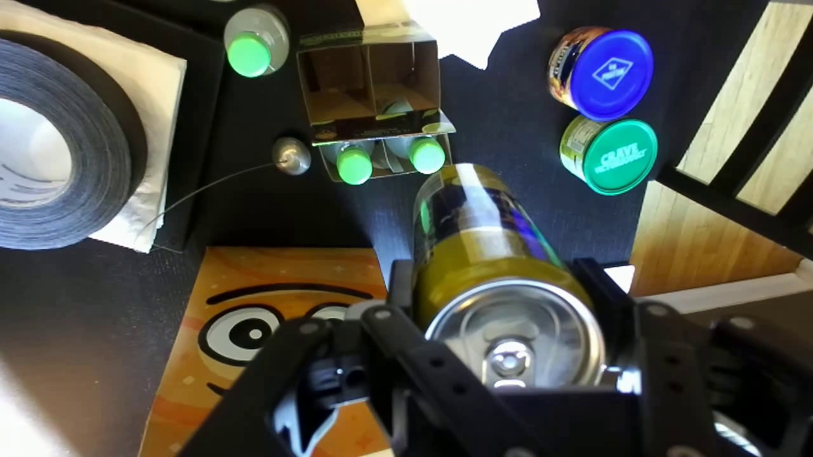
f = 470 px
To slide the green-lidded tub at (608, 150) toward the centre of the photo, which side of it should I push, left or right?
Right.
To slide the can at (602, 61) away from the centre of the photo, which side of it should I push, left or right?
Left.
